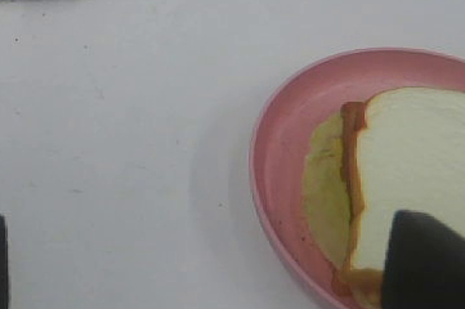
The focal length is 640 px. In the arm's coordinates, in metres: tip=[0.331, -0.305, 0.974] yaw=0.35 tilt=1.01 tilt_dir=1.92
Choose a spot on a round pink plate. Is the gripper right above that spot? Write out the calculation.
Round pink plate: at (281, 131)
Spot straight below the gripper: below the picture
Error right in the picture ~ 0.063 m
Error up in the picture ~ 0.186 m
Picture right, in the arm's axes = (cos(yaw), sin(yaw)) = (cos(0.35), sin(0.35)) = (0.939, 0.343)
Picture up, in the arm's axes = (-sin(yaw), cos(yaw)) = (-0.343, 0.939)
Move = error right * picture right + error up * picture up = 0.063 * (0.939, 0.343) + 0.186 * (-0.343, 0.939) = (-0.005, 0.196) m
Target = tip + move = (0.331, -0.305) + (-0.005, 0.196) = (0.326, -0.109) m
Length of the move = sqrt((-0.005)**2 + 0.196**2) = 0.196 m
Lined up (within 0.02 m)? 0.196 >= 0.02, so no
